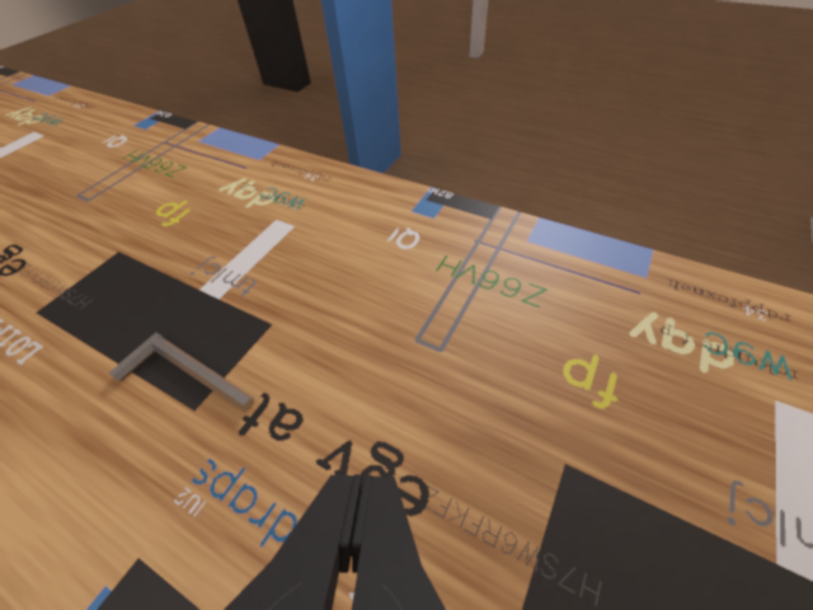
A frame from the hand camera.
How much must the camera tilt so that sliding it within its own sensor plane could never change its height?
39°.
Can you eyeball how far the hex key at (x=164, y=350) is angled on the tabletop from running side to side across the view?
32°.
